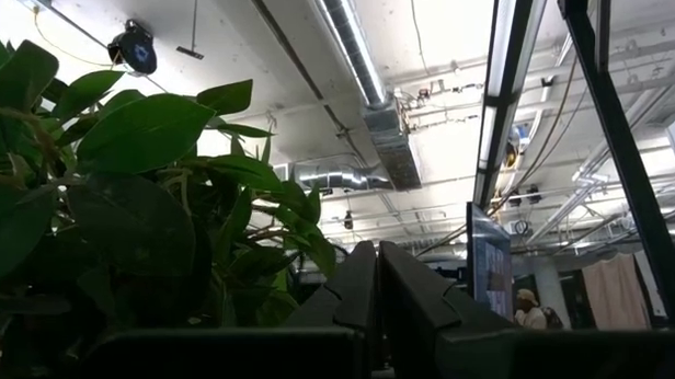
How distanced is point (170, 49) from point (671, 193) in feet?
16.971

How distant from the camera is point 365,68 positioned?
7.925ft

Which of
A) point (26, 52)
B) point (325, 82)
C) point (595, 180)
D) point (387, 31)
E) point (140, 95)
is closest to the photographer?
point (26, 52)

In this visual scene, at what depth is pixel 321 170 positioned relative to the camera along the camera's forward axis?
410.7 cm

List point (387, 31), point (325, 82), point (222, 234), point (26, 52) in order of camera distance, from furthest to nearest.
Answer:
point (325, 82)
point (387, 31)
point (222, 234)
point (26, 52)

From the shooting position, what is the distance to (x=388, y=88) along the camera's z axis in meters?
2.898

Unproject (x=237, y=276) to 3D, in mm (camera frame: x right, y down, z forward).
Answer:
(-54, 47, 191)

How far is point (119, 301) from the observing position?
120 mm

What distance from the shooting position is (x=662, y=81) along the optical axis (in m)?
2.666

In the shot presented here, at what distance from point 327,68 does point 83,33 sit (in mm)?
1729

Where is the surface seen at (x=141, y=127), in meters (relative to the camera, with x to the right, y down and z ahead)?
(-0.064, -0.020, 0.117)

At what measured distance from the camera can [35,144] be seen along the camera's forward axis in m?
0.131

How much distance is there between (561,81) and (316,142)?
229.8 centimetres

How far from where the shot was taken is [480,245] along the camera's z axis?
126.6 cm

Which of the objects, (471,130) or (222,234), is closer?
(222,234)

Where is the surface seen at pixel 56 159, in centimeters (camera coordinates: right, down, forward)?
(-10.4, -1.1, 13.2)

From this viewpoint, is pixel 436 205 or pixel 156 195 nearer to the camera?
pixel 156 195

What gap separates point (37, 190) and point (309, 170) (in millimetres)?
4040

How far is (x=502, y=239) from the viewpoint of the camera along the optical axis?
150.0 centimetres

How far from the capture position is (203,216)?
0.163 metres

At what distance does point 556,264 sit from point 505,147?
3.655 meters

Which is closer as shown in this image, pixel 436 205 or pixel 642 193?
pixel 642 193

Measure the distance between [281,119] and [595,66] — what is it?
297.8 centimetres
